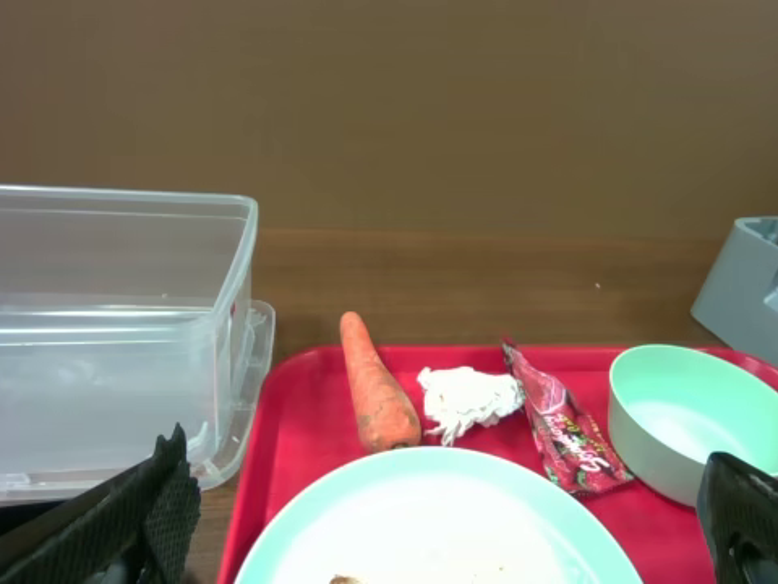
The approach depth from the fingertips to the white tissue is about 20.4 cm.
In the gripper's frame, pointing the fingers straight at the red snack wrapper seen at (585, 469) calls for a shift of 8.5 cm to the right and 16.8 cm down.
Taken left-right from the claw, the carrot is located 3.8 cm to the left.
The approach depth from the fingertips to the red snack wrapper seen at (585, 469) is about 17.2 cm.
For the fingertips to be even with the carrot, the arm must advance 17.9 cm.
